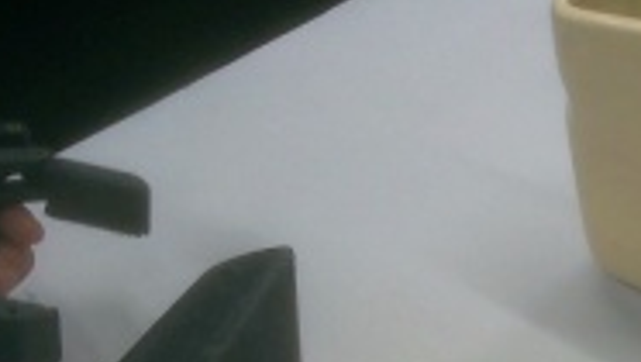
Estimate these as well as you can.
Measured in 3D, the distance from pixel [311, 270] to pixel [367, 322] is 5 cm.
Seen from the camera, pixel [101, 184] lies at a depth of 31 cm.
The camera sees pixel [205, 167] at a depth of 46 cm.
